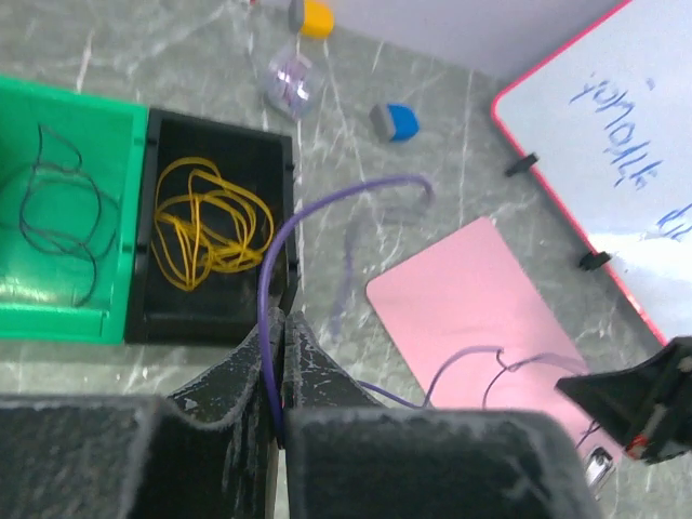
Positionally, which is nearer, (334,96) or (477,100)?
(334,96)

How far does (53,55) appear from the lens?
0.419 m

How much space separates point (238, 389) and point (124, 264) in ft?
0.854

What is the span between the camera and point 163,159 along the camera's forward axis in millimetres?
391

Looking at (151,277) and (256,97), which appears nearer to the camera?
(151,277)

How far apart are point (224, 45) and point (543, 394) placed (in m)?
0.525

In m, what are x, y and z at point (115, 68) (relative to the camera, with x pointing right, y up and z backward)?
(-0.230, 0.190, -0.444)

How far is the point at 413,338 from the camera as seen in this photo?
18.85 inches

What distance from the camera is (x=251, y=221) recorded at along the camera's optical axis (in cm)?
43.9

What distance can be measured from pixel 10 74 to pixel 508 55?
62.7cm

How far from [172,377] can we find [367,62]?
0.461 m

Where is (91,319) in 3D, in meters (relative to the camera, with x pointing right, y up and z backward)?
(-0.179, -0.042, -0.312)

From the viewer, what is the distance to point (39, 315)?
29.8 cm

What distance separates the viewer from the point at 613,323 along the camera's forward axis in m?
0.628

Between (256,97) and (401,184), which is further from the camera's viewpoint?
(401,184)

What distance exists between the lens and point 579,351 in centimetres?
57.9

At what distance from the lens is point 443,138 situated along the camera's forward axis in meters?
0.619

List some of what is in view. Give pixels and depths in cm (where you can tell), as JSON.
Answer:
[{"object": "green bin", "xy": [22, 319], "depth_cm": 29.5}, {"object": "black bin", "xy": [220, 130], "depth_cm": 37.9}, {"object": "yellow cable", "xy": [205, 226]}, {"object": "dark cable", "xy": [53, 211]}]
